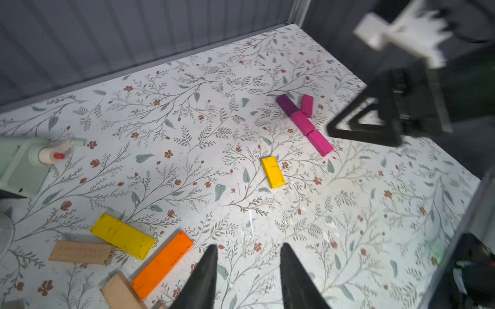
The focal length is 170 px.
Compared with the jaws, the tan block at (69, 251) is off to the left.
Aligning the claw with the orange block at (150, 277) in the gripper's frame takes 13.7 centimetres left and 17.0 centimetres down.
The lateral correction needed for the pink block at (318, 140) is to the right.
The approach-axis offset between the TCP and the pink block at (318, 140) is 30.5 centimetres.
The yellow block at (131, 240) sits 25.2 centimetres from the gripper's fingertips.
Along the gripper's pointing direction, the tan block at (69, 251) lies ahead of the fingertips by 9.8 centimetres.
